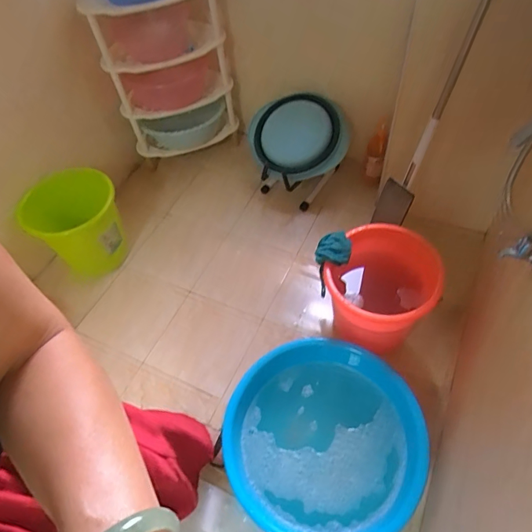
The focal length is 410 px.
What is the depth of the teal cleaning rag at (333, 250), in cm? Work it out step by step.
Opposite edges: (315, 250), (351, 250)
True span ~ 10.2 cm
Span in the image = 351 - 315 = 36 px
Depth = focal length * true span / span in the image = 410 * 10.2 / 36 = 116.2 cm
